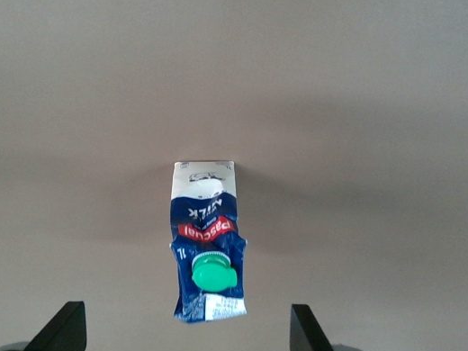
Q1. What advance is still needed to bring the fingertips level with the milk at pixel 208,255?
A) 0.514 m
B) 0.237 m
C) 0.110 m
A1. C)

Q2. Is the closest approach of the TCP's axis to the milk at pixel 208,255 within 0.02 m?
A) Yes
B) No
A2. A)

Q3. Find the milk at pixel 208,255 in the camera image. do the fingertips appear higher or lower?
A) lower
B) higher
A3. A)

